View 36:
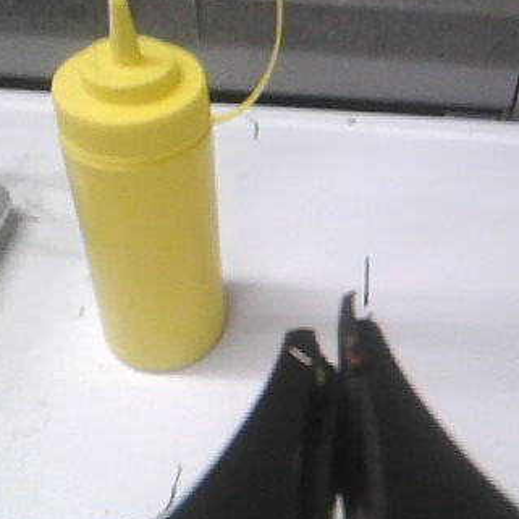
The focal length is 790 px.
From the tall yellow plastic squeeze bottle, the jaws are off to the right as seen in the photo.
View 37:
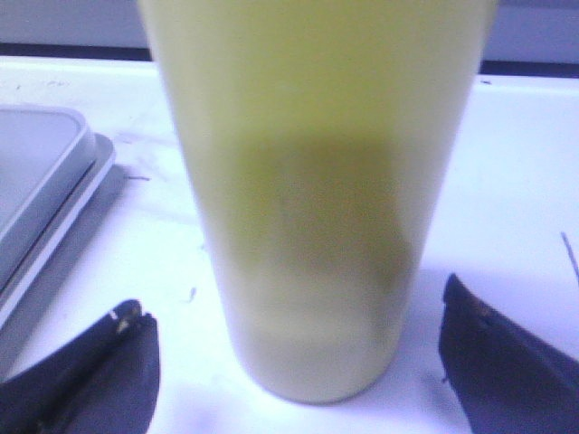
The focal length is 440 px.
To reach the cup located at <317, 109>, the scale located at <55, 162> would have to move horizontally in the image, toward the right.
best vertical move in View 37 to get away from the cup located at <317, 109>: down
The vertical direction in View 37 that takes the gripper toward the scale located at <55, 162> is up.
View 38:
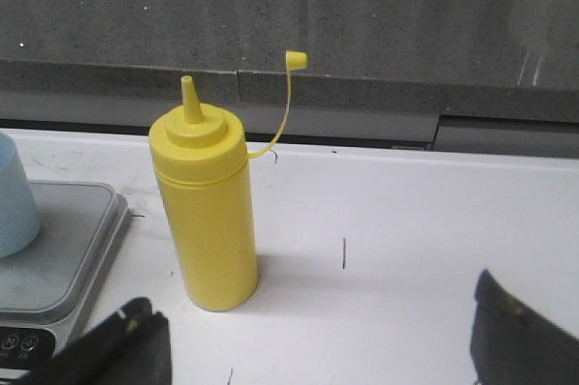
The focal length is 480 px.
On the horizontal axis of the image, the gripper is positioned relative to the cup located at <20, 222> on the right.
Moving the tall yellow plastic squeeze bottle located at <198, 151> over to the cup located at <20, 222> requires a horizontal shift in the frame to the left.
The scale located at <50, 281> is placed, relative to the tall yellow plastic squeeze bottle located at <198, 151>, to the left in this shot.
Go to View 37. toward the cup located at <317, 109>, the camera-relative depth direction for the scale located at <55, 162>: closer
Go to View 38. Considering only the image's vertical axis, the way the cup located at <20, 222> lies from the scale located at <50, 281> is up.
